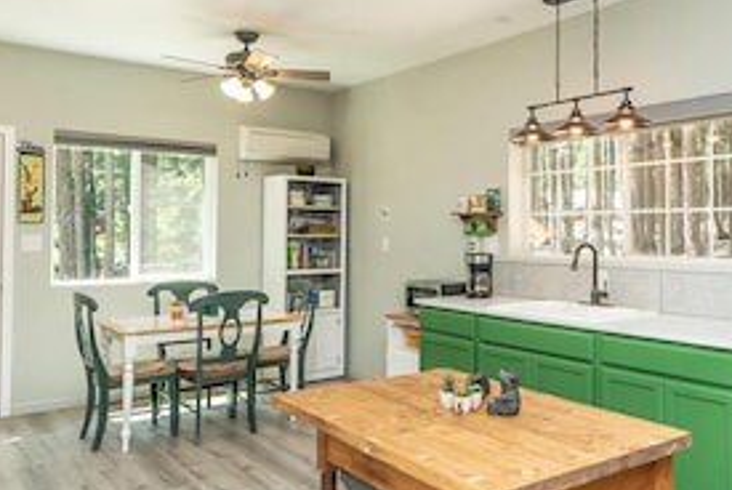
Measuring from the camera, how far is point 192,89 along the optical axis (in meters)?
6.34

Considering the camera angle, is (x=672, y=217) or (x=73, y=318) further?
(x=73, y=318)

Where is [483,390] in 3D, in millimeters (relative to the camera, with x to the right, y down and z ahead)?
(407, 486, 2513)

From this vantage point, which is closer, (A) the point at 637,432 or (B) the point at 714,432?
(A) the point at 637,432

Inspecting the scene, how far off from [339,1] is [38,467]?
122 inches

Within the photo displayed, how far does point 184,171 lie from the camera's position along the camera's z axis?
21.3 feet

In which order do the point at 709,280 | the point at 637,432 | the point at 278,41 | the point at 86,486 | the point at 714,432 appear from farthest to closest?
the point at 278,41, the point at 86,486, the point at 709,280, the point at 714,432, the point at 637,432

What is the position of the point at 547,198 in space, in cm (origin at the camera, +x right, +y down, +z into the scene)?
(120, -31, 477)

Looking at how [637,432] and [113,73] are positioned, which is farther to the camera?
[113,73]

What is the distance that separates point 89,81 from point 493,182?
3143 millimetres

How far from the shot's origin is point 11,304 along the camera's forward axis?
5804 millimetres

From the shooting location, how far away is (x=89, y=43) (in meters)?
5.58

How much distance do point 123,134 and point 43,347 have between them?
65.2 inches

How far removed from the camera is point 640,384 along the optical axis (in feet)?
10.4

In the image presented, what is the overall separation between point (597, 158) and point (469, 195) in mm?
1145

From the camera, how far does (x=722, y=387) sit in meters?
2.79

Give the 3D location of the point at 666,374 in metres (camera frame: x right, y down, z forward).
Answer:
(1.28, 0.55, 3.02)

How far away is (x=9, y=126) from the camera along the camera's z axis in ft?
18.9

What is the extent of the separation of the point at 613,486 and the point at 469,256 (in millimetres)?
3021

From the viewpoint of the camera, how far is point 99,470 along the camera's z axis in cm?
451

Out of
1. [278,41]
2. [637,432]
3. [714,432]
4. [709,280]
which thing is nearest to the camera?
[637,432]

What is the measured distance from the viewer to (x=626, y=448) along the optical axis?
1917 millimetres

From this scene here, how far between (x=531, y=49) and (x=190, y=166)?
3.12 meters
